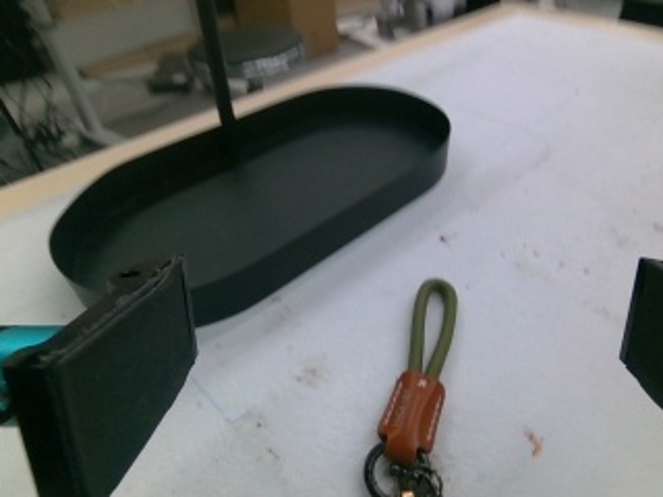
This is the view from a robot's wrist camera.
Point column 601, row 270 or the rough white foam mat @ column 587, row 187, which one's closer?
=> point column 601, row 270
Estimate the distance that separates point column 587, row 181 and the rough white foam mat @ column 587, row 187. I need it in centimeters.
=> 0.9
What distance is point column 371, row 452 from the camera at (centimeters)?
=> 18.8
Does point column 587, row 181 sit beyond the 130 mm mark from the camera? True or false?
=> True
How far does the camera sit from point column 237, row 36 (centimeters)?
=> 129.7
